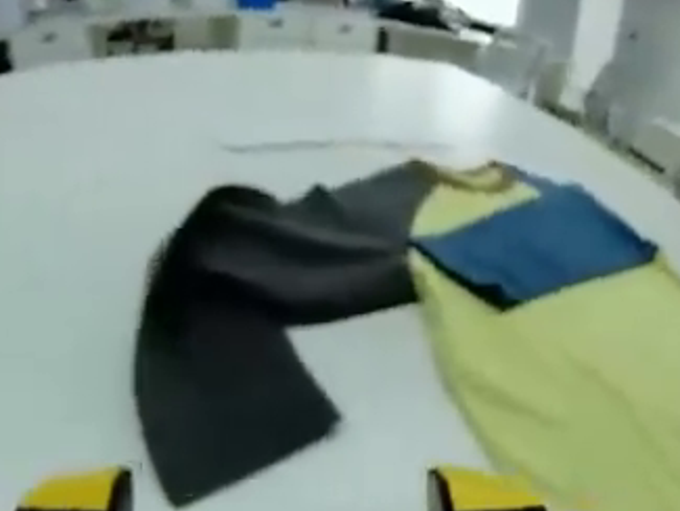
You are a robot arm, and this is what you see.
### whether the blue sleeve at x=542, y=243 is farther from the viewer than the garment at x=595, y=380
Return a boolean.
True

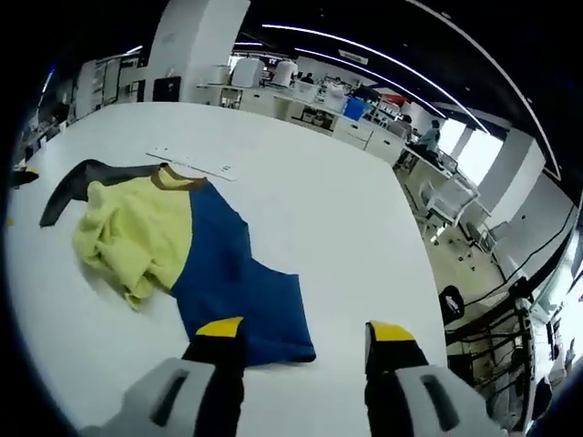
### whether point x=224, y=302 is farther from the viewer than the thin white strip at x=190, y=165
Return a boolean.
False

